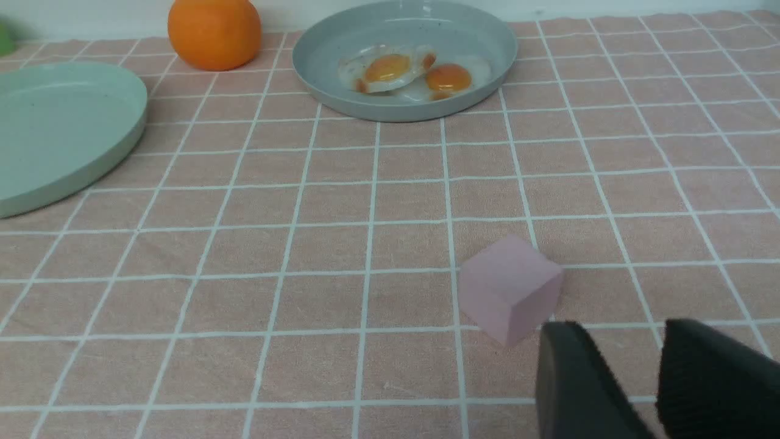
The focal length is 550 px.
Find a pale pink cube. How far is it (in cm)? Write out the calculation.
Location: (510, 279)
Endpoints: (479, 326), (536, 250)
Apparent size = √((536 − 479)² + (326 − 250)²) = 95 px
True size ≈ 4.7 cm
Depth = focal length × true size ÷ apparent size = 550 × 4.7 ÷ 95 = 27.2 cm
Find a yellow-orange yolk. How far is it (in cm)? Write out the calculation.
Location: (388, 66)
Endpoints: (363, 76), (410, 60)
Apparent size = √((410 − 363)² + (76 − 60)²) = 50 px
True size ≈ 3.9 cm
Depth = focal length × true size ÷ apparent size = 550 × 3.9 ÷ 50 = 42.9 cm
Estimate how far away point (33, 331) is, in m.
0.290
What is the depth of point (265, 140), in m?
0.407
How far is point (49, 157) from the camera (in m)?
0.399
